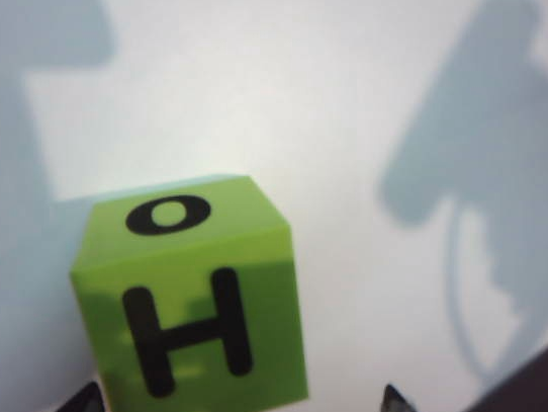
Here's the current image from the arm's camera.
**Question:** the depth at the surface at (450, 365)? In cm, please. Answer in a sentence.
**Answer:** It's roughly 20.4 cm from the lens.

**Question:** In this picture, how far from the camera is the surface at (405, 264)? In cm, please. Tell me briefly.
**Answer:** About 18.2 cm from the camera.

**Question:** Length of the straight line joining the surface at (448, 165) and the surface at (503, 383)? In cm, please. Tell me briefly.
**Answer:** approx 11.6 cm

